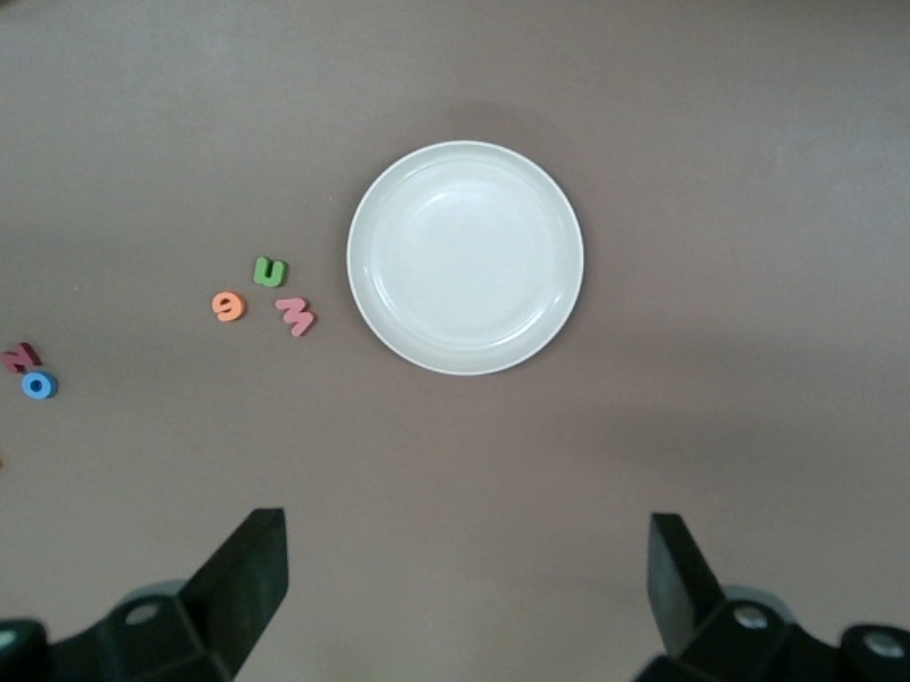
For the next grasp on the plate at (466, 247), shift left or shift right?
Confirmed: left.
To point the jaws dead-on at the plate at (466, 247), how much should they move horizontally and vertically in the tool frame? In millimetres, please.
Go 27 millimetres left and 63 millimetres up.
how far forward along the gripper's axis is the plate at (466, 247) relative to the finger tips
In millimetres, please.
Around 381 millimetres to go.
